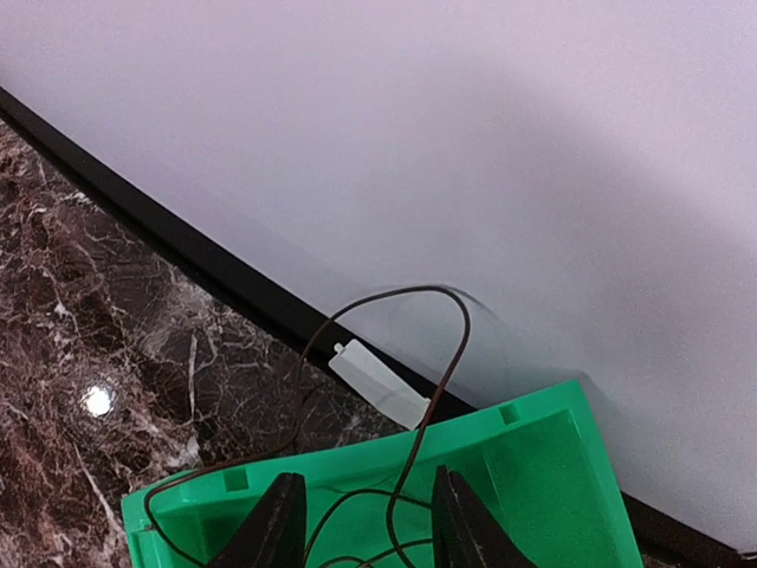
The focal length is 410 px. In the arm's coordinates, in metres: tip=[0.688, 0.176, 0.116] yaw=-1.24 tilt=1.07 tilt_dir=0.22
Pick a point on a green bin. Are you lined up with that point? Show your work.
Green bin: at (534, 475)
Where the gripper would land if it went straight down: (330, 510)
Error right in the picture ≈ 0.083 m
Error up in the picture ≈ 0.010 m
Picture right, in the arm's axes = (cos(yaw), sin(yaw)) = (cos(-1.24), sin(-1.24)) = (0.325, -0.946)
Picture up, in the arm's axes = (-sin(yaw), cos(yaw)) = (0.946, 0.325)
Move = error right · picture right + error up · picture up = 0.083 · (0.325, -0.946) + 0.010 · (0.946, 0.325) = (0.036, -0.075) m
New position = tip + move = (0.688, 0.176) + (0.036, -0.075) = (0.724, 0.101) m
Length of the move = √(0.036² + (-0.075)²) = 0.083 m
Lined up (within 0.02 m)? 0.083 ≥ 0.02, so no
